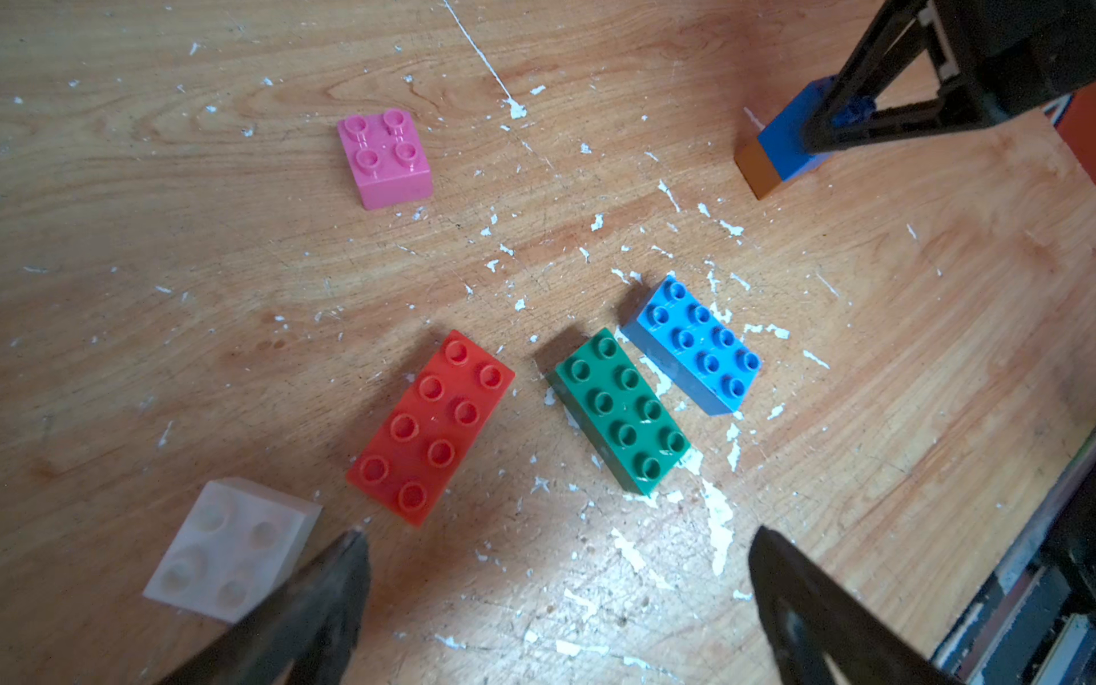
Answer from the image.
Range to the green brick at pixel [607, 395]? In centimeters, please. I'd say 16.6 centimeters.
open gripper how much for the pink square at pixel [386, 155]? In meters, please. Close to 0.031 meters.
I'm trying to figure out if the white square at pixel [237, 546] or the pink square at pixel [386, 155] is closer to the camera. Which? It looks like the white square is nearer.
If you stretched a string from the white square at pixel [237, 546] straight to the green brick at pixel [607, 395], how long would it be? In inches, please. Looks like 5.4 inches.
